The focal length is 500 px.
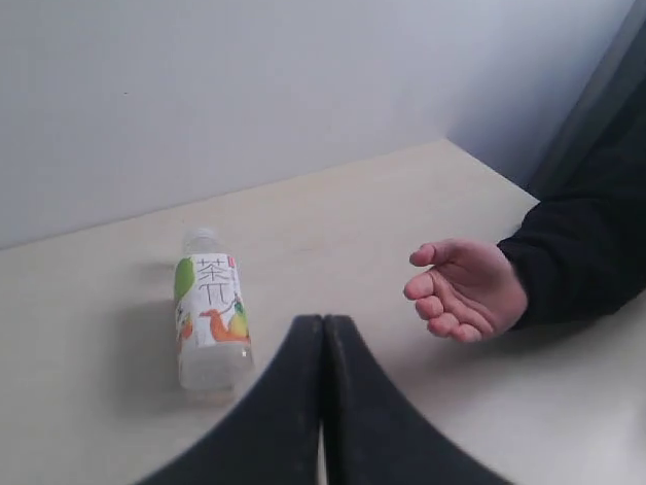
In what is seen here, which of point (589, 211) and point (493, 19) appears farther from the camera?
point (493, 19)

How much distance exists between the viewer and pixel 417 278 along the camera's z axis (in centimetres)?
41.2

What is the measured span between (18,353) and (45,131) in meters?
0.200

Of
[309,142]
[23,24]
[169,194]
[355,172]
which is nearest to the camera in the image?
[23,24]

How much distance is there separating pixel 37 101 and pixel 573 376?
0.605 m

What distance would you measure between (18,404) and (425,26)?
63.3 cm

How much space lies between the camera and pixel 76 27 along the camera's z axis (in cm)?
42.5

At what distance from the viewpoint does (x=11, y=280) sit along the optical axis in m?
0.508

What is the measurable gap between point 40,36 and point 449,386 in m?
0.490

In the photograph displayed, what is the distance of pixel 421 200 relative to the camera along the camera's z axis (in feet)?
2.537

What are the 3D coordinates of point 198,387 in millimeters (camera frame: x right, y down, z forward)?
(-109, 126, 449)

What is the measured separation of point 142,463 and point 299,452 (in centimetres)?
39.4

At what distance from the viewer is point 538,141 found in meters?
1.182

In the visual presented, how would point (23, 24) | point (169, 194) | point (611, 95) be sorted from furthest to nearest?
point (611, 95) > point (169, 194) > point (23, 24)

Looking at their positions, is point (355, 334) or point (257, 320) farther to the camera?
point (257, 320)

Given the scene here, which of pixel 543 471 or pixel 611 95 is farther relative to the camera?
pixel 611 95

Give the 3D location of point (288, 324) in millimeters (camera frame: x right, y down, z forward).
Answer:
(-36, 86, 538)

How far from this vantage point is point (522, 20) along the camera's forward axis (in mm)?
811

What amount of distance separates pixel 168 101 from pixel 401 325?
350 mm

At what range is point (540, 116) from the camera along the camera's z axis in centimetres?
110.2

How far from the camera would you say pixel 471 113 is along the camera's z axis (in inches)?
36.17

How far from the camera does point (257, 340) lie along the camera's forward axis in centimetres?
51.5

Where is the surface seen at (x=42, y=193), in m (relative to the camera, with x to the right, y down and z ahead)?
(-0.280, -0.050, 0.508)
